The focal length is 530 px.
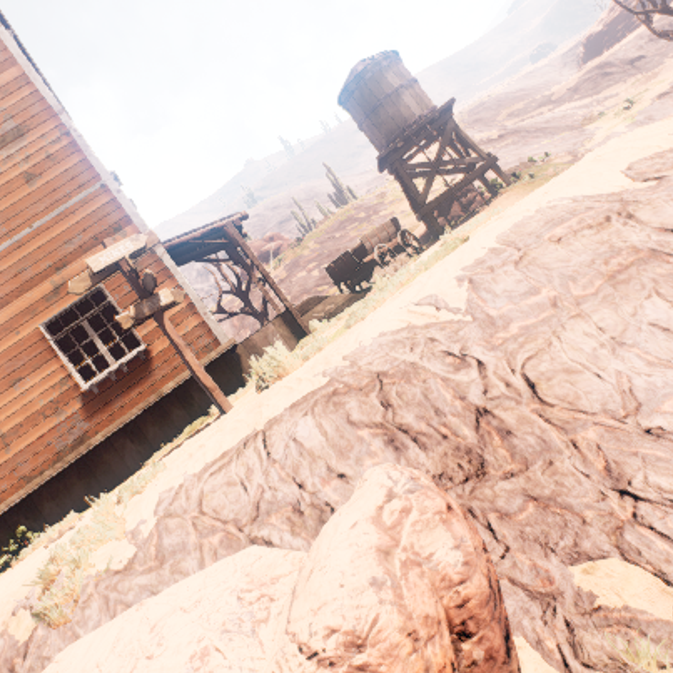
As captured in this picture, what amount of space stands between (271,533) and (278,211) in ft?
217

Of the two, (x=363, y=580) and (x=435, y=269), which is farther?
(x=435, y=269)

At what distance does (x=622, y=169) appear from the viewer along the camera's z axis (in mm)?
5890

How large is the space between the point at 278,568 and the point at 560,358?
9.35 ft

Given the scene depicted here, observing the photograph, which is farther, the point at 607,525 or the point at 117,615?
the point at 117,615

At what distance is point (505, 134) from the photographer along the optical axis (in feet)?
129

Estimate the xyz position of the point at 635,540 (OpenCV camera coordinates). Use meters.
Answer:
(1.89, 1.29, 3.76)

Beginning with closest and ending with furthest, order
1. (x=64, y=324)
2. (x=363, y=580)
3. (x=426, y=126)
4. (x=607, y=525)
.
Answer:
(x=363, y=580) < (x=607, y=525) < (x=64, y=324) < (x=426, y=126)

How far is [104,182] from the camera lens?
992cm

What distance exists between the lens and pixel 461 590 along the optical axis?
3.46m

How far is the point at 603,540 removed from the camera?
12.5ft

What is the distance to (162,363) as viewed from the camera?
996 centimetres

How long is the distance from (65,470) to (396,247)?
12.4 metres

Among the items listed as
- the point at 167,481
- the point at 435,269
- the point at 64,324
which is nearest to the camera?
the point at 167,481

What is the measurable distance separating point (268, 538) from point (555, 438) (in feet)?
7.90

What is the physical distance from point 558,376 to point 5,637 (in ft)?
17.9

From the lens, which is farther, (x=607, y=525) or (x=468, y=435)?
(x=468, y=435)

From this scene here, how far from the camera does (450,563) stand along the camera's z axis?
3.57 m

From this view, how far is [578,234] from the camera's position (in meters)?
5.38

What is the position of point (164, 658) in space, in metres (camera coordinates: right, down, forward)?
(-1.16, 2.11, 3.57)

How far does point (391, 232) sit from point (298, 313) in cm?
597

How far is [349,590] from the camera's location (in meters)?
3.26

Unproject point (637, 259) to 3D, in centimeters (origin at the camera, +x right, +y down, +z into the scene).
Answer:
(260, -70, 497)
